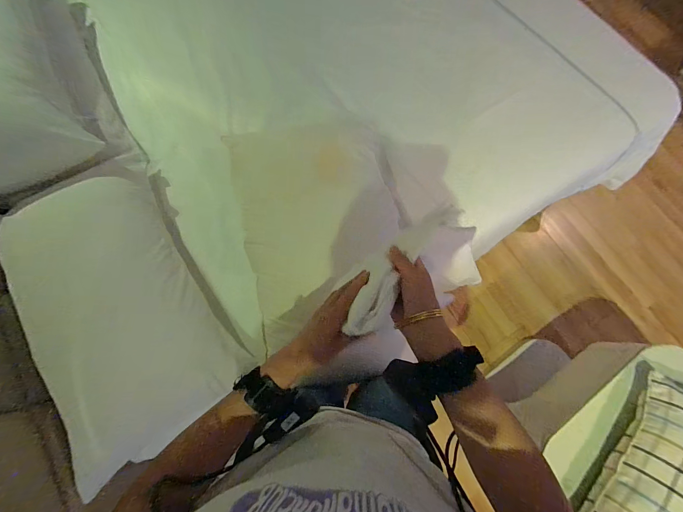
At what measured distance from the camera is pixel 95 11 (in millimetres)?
1055

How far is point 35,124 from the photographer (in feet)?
3.02

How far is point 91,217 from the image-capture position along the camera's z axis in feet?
2.56

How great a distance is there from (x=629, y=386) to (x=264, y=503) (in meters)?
0.92

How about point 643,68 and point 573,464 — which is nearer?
point 573,464

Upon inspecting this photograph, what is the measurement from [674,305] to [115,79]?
244.2 cm

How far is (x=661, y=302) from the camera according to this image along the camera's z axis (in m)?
1.46

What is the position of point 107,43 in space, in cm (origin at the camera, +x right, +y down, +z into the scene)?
(-79.4, -72.2, 102.2)

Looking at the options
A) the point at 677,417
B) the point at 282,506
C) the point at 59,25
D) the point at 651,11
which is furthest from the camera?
the point at 651,11

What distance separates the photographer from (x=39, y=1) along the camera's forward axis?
891mm

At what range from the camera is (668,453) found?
0.62 m

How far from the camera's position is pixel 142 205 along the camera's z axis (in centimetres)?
86.3

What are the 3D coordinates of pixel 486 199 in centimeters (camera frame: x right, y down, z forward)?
(53.6, -21.2, 114.4)

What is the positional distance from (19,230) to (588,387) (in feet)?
4.68

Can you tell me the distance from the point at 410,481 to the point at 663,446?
2.310 feet

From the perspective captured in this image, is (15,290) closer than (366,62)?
Yes

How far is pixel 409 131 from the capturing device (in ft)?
3.44

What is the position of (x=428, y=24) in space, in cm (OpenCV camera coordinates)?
(29.3, -78.6, 103.9)

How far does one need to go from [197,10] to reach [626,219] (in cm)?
201.5

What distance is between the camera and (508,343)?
51.43 inches

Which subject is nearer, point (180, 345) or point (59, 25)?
point (180, 345)

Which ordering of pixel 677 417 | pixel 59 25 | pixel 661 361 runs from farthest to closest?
pixel 59 25 → pixel 661 361 → pixel 677 417

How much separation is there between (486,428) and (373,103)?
39.49 inches
